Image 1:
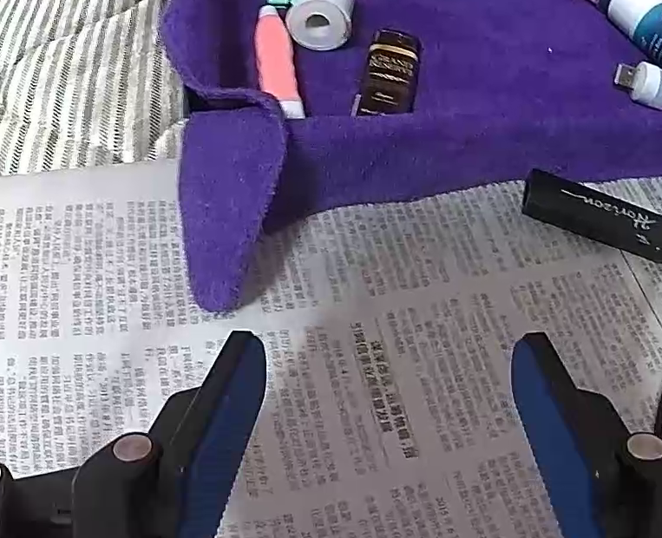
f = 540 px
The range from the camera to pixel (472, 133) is 0.180 m.
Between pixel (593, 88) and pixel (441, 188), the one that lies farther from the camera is pixel (593, 88).
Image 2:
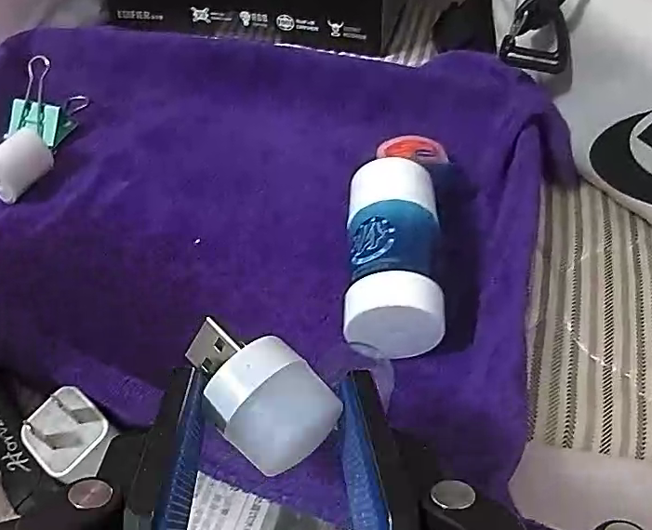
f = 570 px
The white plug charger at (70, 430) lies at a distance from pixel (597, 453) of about 0.185 m.
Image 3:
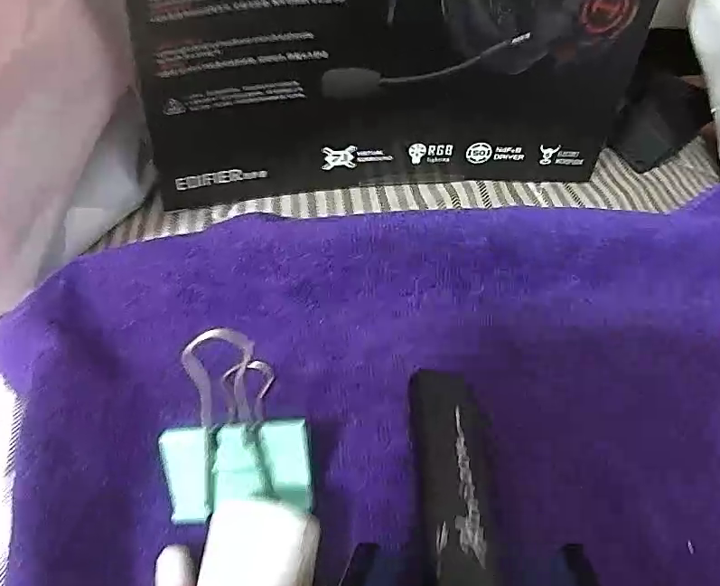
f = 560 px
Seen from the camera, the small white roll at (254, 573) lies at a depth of 0.116 m.
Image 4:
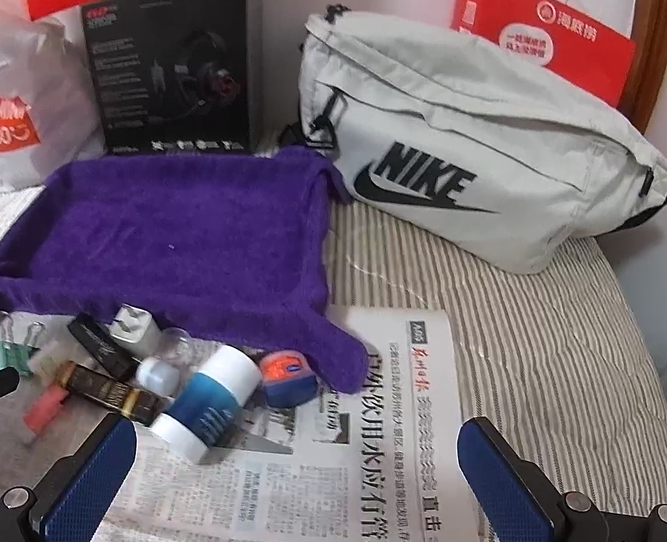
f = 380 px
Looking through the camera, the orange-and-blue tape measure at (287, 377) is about 0.235 m away.
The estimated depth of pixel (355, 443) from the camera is 0.226 m.
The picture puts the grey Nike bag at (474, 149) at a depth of 0.309 m.
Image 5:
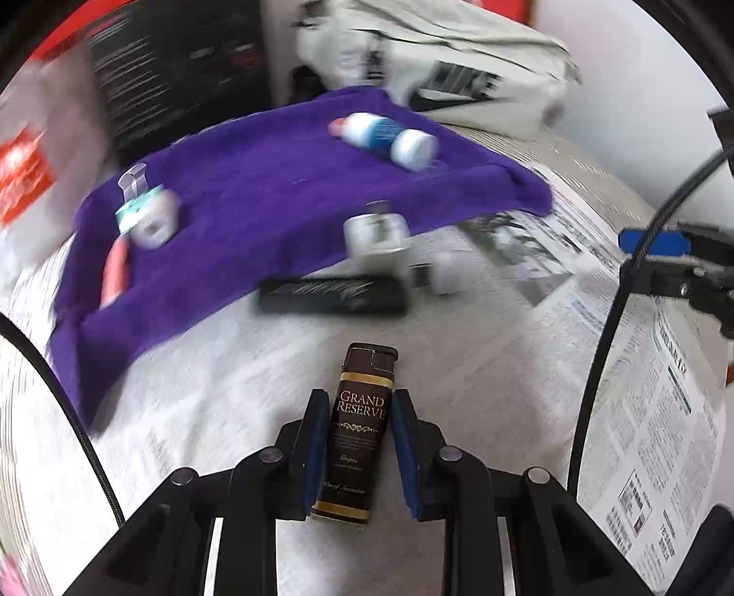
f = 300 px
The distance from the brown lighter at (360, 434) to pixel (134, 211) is 0.236 m.
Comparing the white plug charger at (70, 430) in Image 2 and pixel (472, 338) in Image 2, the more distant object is pixel (472, 338) in Image 2.
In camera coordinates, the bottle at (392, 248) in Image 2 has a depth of 0.202 m.
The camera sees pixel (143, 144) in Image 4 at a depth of 0.446 m.
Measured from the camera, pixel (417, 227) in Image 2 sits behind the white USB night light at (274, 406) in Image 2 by 0.099 m.
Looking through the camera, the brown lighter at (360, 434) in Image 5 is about 0.106 m away.
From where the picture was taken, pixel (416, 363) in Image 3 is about 0.184 m away.
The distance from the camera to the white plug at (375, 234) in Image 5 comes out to 0.149 m.
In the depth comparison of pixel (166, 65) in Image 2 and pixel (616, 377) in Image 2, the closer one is pixel (616, 377) in Image 2.
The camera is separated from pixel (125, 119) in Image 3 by 0.218 m.
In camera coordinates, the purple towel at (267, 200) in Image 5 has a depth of 0.204 m.
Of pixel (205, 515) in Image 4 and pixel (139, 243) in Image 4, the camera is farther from pixel (139, 243) in Image 4.
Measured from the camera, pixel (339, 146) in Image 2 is 0.290 m away.
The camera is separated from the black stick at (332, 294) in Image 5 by 0.146 m.
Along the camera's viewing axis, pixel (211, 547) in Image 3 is 0.122 m out.
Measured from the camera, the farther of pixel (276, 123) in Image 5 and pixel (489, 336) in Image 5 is pixel (276, 123) in Image 5.
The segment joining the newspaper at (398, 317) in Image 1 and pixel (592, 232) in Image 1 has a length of 0.092 m.
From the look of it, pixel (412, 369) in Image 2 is 0.210 m from the camera.
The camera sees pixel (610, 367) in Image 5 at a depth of 0.129 m.
